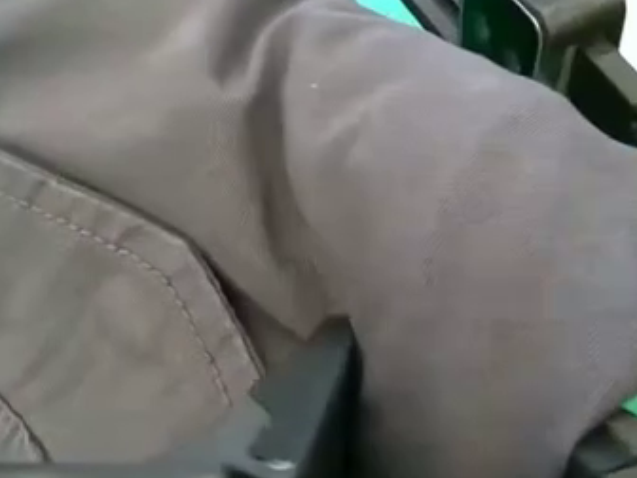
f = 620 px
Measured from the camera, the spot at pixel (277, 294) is 0.110m away.
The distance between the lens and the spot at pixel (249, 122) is 0.113m.
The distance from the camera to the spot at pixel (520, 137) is 0.089m.
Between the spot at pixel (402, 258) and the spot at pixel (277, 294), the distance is 0.032m.
